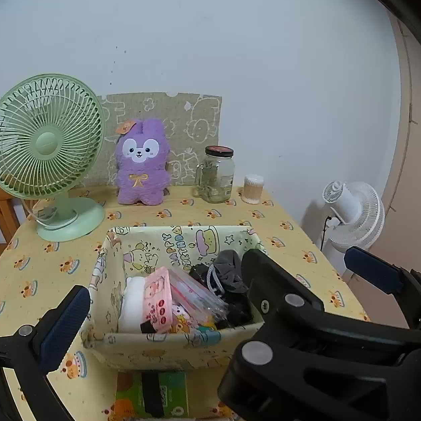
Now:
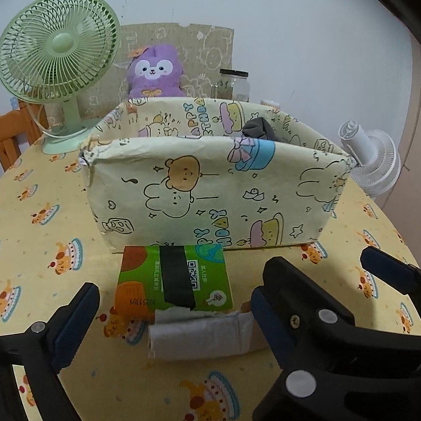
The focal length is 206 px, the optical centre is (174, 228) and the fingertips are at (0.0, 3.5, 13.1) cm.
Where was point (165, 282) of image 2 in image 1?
[145, 400]
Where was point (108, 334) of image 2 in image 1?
out of view
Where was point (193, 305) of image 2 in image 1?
[163, 415]
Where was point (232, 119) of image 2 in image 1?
[207, 243]
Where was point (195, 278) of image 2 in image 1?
[165, 398]
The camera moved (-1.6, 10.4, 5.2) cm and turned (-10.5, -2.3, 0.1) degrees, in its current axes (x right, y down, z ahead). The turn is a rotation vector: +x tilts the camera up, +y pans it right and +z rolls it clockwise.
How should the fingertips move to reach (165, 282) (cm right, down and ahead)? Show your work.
Same point in image 1: (145, 400)
Lens distortion: too large to triangulate
Depth ≈ 12.4 cm
Right of the camera ≈ -0.5 cm
Down from the camera ≈ 3.4 cm
From the fingertips = (right, down, depth) - fingertips = (-0.5, 3.4, 12.4) - (0.0, 3.5, 13.1) = (-0.5, -0.1, -0.7) cm
Between the fingers? yes
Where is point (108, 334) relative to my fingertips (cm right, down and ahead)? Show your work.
Same point in image 1: out of view, so can't triangulate
Depth ≈ 12.2 cm
Right of the camera ≈ -4.5 cm
Down from the camera ≈ 7.2 cm
From the fingertips = (right, down, depth) - fingertips = (-4.5, 7.2, 12.2) - (0.0, 3.5, 13.1) = (-4.5, 3.7, -0.9) cm
Between the fingers? no
